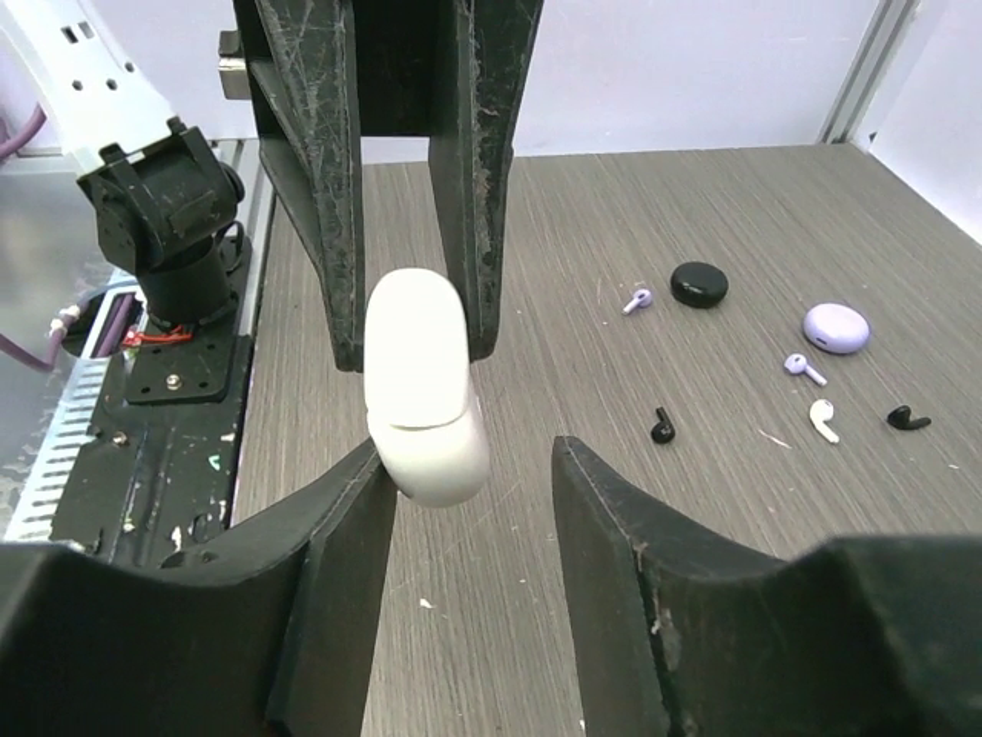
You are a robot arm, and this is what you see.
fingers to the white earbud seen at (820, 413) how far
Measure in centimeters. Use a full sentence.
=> The white earbud seen at (820, 413) is located 38.1 centimeters from the end effector's fingertips.
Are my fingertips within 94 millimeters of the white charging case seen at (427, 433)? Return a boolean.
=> true
